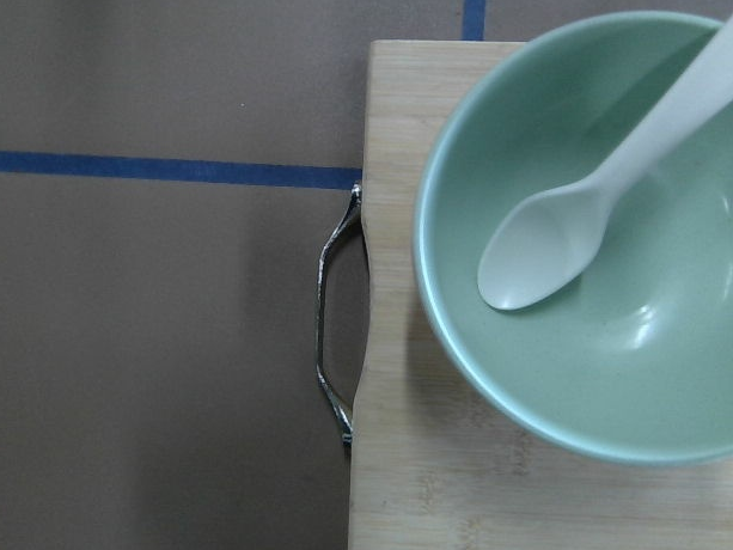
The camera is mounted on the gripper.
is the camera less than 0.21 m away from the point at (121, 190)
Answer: No.
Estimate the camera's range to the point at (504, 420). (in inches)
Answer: Roughly 9.2 in.
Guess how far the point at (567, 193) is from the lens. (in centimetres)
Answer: It's about 19.0 cm away.
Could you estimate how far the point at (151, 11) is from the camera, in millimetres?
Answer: It's about 264 mm away.
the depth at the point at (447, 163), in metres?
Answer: It's about 0.177 m away.
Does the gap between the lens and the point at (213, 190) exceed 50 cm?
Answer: No.
